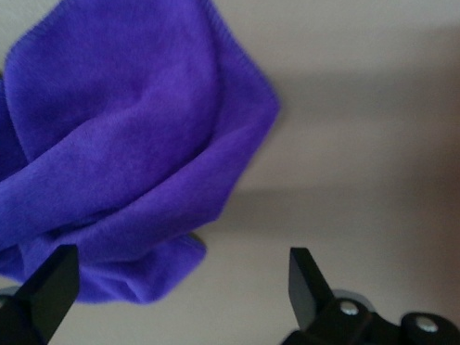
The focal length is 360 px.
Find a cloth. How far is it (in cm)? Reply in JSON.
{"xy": [115, 150], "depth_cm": 19.9}
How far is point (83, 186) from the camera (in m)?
0.20
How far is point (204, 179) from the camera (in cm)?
20.8
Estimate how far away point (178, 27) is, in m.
0.20
